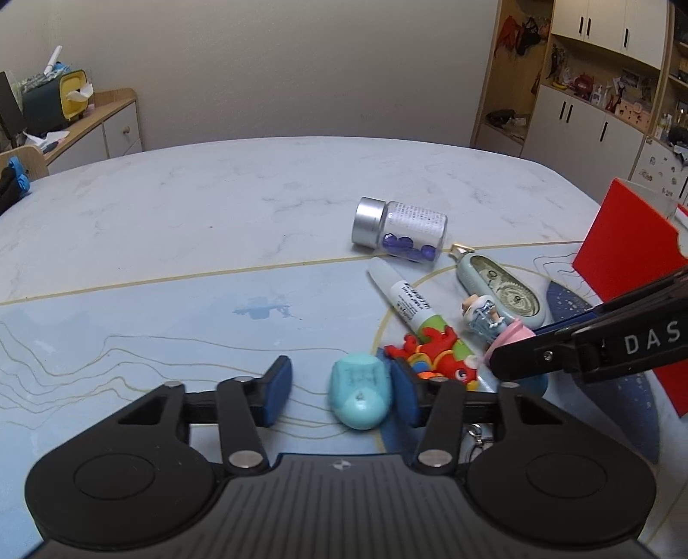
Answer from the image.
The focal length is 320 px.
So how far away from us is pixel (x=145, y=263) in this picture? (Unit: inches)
8.6 in.
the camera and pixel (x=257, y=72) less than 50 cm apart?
No
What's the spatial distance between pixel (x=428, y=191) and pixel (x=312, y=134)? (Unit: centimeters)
Approximately 83.7 cm.
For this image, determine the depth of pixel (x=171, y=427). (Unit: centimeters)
Around 6.4 cm.
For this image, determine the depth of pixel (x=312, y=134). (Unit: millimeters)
Around 1056 mm.
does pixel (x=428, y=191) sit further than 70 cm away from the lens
No
